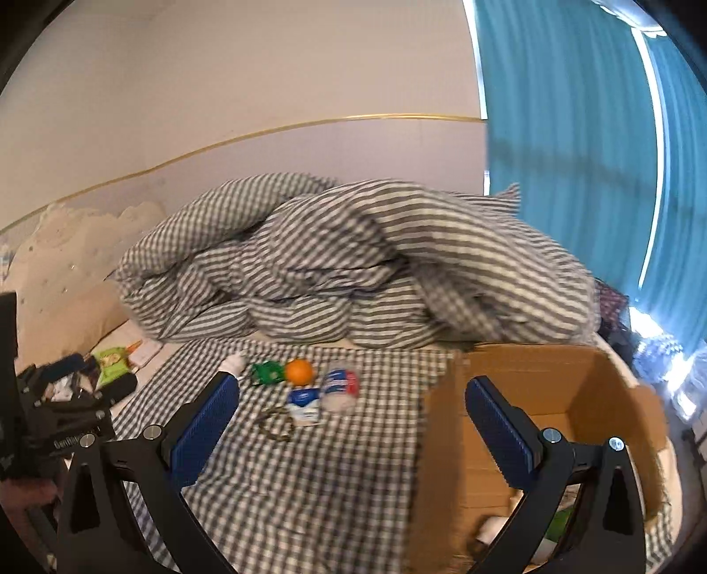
<question>How far are pixel [491, 191] and pixel [263, 477] from each other?
A) 240.3 centimeters
B) 149.1 centimeters
C) 92.5 centimeters</question>
<answer>B)</answer>
<question>Could you estimate how far pixel [491, 191] is from the camera?
A) 122.9 centimeters
B) 77.1 centimeters</question>
<answer>A)</answer>
<question>Now determine: pixel [295, 84] or pixel [253, 281], which is farther from the camera?
A) pixel [253, 281]
B) pixel [295, 84]</question>
<answer>B)</answer>
<question>Can you tell how far pixel [424, 134] is from the camera?
A) 12.2 centimeters
B) 25.4 centimeters
C) 110.4 centimeters
D) 53.0 centimeters</question>
<answer>C)</answer>
<question>Pixel [327, 277] and pixel [519, 340]: which is further from the camera?
A) pixel [519, 340]
B) pixel [327, 277]</question>
<answer>B)</answer>
<question>Find the depth of pixel [263, 477].
A) 135.8 centimeters
B) 66.9 centimeters
C) 33.0 centimeters</question>
<answer>C)</answer>
